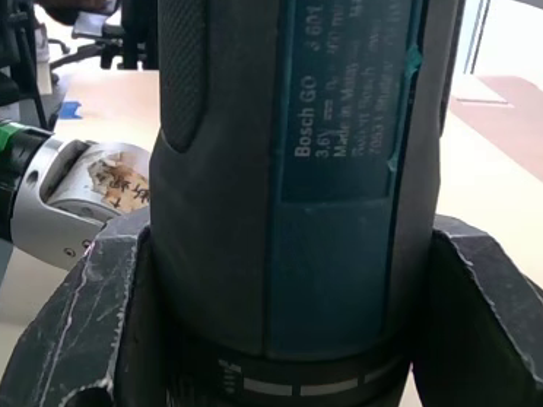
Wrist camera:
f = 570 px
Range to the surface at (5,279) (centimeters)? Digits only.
30.0
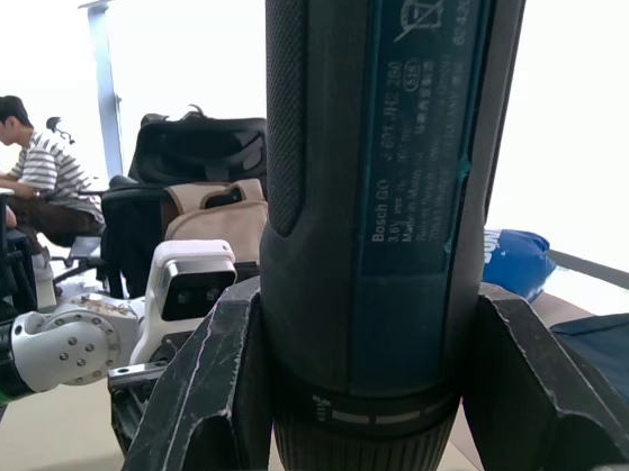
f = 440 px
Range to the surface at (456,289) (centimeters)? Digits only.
6.5
